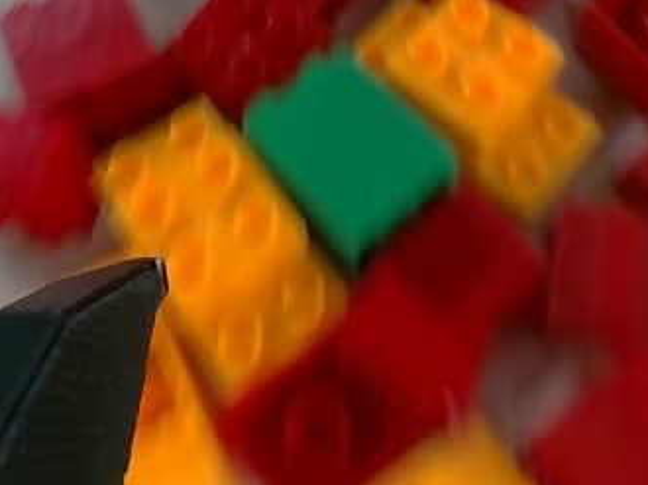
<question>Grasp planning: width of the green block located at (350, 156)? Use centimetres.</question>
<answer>4.0 cm.</answer>
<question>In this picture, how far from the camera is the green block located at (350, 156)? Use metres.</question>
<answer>0.161 m.</answer>
